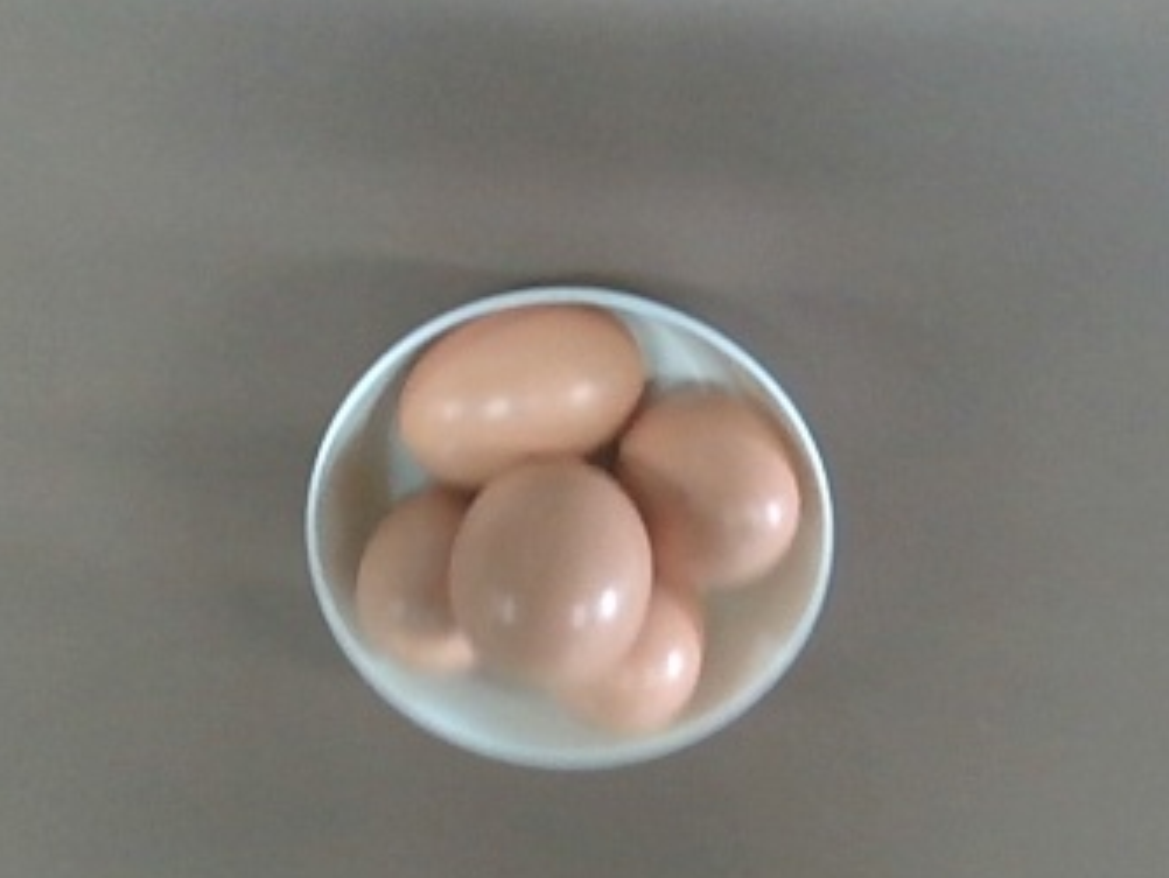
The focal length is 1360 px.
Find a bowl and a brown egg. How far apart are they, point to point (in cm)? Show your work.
Bowl: pixel (754, 624), depth ≈ 32.4 cm
Brown egg: pixel (530, 379), depth ≈ 30.1 cm
Offset across the image ≈ 7.8 cm
Depth offset = 32.4 - 30.1 = 2.3 cm
Total distance = sqrt(offset across the image^2 + depth offset^2) = sqrt(7.8^2 + 2.3^2) = 8.1 cm
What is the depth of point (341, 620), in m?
0.321
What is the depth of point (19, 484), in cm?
35.9
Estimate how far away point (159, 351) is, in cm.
34.3
